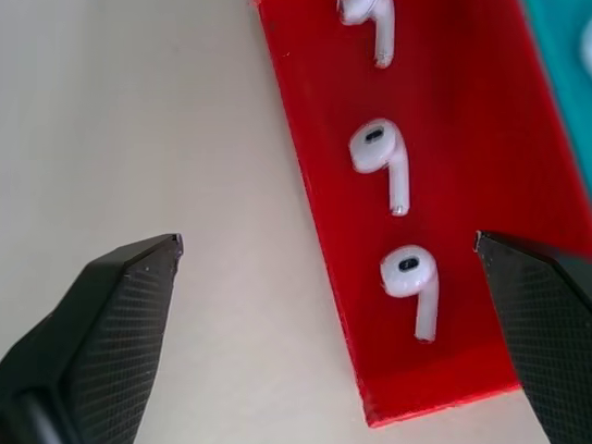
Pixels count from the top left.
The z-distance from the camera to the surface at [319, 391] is 153 mm.
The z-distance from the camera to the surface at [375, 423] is 135 mm.
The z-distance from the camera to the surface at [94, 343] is 62 mm.
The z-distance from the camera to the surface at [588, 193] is 126 mm.
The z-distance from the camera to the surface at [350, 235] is 160 mm.
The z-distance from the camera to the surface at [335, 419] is 151 mm.
